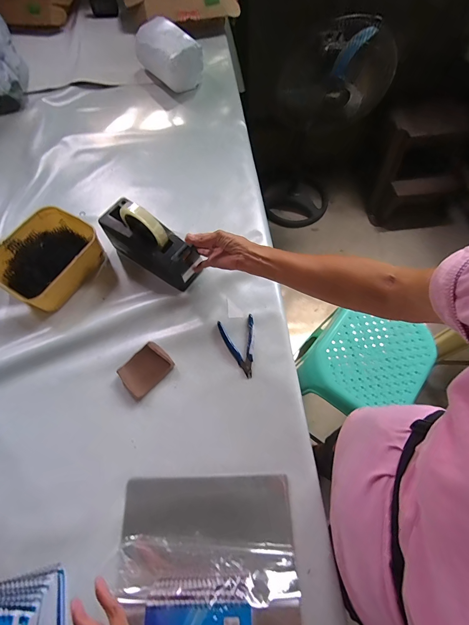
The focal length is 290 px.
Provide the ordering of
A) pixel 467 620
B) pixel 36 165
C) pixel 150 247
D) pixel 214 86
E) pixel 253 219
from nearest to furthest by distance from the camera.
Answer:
1. pixel 467 620
2. pixel 150 247
3. pixel 253 219
4. pixel 36 165
5. pixel 214 86

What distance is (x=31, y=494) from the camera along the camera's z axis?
471 mm

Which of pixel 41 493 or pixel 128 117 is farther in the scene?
pixel 128 117

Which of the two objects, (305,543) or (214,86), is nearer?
(305,543)

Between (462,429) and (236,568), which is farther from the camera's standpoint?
(236,568)

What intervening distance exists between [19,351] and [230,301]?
0.422 m

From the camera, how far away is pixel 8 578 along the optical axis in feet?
1.368

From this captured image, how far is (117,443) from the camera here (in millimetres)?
499

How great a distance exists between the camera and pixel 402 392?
0.744 m

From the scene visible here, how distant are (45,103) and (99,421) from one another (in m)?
0.977

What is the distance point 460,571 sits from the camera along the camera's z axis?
0.633 feet

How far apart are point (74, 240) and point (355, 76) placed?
46.52 inches

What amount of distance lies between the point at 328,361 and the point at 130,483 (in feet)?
1.773

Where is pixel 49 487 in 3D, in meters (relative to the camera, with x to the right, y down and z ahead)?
(-0.302, 0.285, 0.476)

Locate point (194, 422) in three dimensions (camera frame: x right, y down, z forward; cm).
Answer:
(-7.1, 19.3, 51.3)

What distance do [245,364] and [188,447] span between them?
6.81 inches

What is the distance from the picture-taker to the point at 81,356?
0.558 m

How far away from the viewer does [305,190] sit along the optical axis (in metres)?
1.882

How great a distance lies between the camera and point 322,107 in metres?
1.226

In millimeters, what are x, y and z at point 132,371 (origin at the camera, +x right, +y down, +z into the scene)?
(-183, 106, 525)

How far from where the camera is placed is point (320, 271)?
42.0 centimetres

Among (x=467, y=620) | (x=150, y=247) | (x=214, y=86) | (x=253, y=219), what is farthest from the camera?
(x=214, y=86)

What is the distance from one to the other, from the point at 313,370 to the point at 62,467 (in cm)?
59.3
